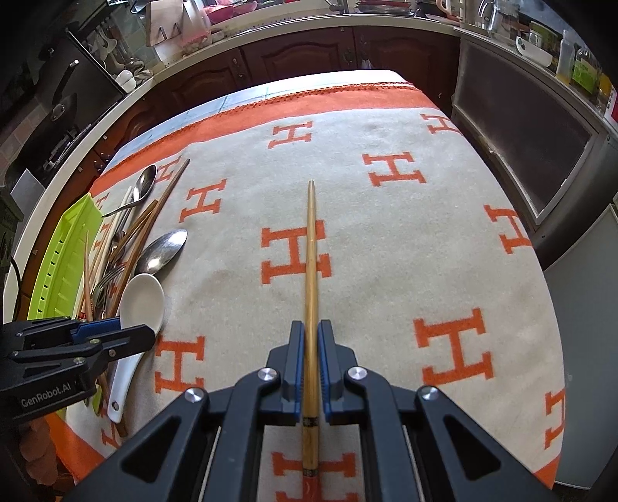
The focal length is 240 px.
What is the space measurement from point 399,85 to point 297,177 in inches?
10.01

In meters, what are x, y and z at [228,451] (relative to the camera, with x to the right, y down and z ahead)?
(-0.020, 0.045, 0.042)

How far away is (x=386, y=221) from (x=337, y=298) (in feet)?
0.213

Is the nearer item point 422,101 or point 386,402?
point 386,402

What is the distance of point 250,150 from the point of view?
0.226 m

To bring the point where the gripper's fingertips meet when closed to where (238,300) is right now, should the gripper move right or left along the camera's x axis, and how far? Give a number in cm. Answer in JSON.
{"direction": "left", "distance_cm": 4.8}

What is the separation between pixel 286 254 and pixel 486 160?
0.723m

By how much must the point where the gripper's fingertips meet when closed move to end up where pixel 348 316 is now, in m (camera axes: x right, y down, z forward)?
(0.021, -0.008, 0.002)

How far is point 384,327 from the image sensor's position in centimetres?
12.4

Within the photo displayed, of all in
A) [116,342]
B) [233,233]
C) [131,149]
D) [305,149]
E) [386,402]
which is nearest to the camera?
[386,402]

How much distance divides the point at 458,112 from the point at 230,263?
90.1 centimetres

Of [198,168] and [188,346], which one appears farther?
[198,168]

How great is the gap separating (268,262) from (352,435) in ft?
0.390

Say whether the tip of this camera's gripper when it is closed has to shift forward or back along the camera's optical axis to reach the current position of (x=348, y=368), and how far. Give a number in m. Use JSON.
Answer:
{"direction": "back", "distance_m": 0.045}

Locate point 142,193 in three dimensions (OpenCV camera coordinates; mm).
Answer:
(-213, -92, 234)

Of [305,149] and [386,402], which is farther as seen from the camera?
[305,149]

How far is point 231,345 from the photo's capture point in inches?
5.29

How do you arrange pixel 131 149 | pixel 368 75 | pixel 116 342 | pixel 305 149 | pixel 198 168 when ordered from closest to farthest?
pixel 116 342 < pixel 305 149 < pixel 198 168 < pixel 368 75 < pixel 131 149

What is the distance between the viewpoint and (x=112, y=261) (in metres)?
0.181

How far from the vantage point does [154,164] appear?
0.272 meters

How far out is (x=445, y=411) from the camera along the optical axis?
0.053 metres

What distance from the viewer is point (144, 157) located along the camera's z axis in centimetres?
29.9

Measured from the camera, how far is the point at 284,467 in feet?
0.311

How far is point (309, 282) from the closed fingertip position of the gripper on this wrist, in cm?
2.9

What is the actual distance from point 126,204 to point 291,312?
0.245 metres

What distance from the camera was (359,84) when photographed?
281mm

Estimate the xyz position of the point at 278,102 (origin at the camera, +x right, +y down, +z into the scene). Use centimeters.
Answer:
(-4.6, -23.6, 28.0)
